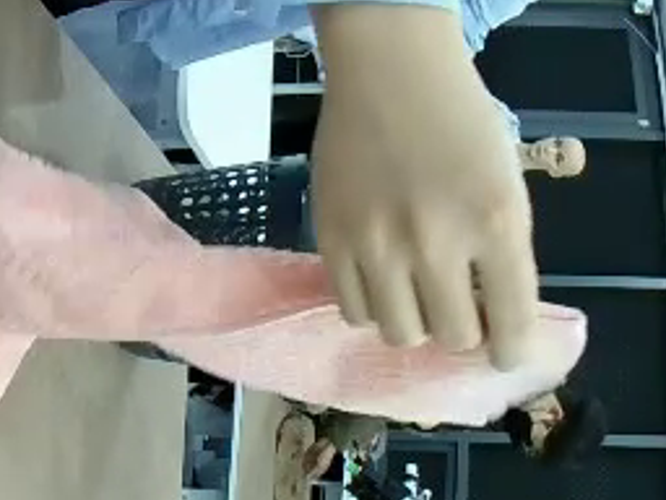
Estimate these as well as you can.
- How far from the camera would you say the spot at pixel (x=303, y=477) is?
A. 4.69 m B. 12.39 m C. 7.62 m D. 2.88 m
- D.
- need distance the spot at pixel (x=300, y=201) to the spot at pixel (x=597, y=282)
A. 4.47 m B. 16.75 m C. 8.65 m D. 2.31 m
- A.
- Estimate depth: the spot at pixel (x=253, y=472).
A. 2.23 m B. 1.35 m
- A.
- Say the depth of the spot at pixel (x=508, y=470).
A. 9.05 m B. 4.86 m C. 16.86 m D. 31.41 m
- B.
